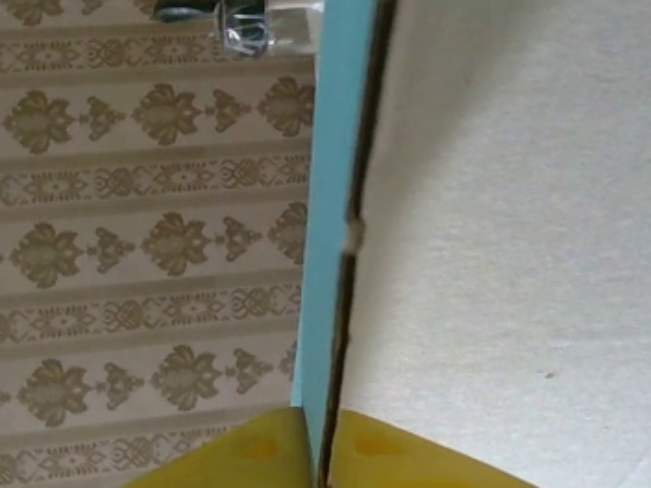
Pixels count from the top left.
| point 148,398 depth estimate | 769 mm |
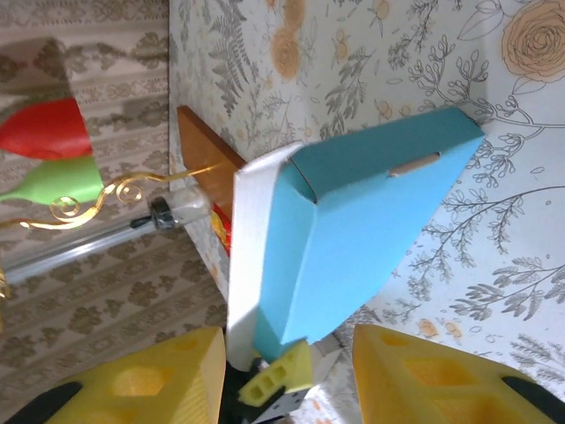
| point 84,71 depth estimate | 538 mm |
